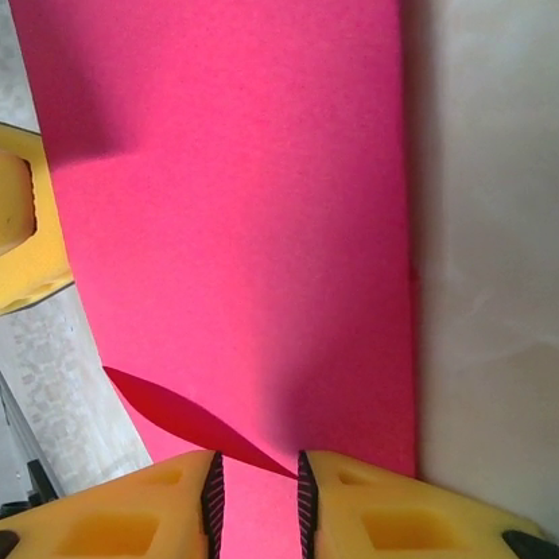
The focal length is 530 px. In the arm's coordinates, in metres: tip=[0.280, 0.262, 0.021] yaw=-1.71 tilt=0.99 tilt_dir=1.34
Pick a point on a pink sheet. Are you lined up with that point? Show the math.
Pink sheet: at (218, 86)
Spot straight below the gripper: (290, 461)
Offset right in the picture: about -0.017 m
Offset up in the picture: about 0.064 m
Picture right, in the arm's axes = (cos(yaw), sin(yaw)) = (cos(-1.71), sin(-1.71)) = (-0.139, -0.990)
Picture up, in the arm's axes = (-sin(yaw), cos(yaw)) = (0.990, -0.139)
Move = offset right * picture right + offset up * picture up = -0.017 * (-0.139, -0.990) + 0.064 * (0.990, -0.139) = (0.066, 0.008) m
New position = tip + move = (0.280, 0.262) + (0.066, 0.008) = (0.346, 0.270) m
Distance to move = sqrt(0.066^2 + 0.008^2) = 0.066 m
Lined up (within 0.02 m)? 0.066 >= 0.02, so no
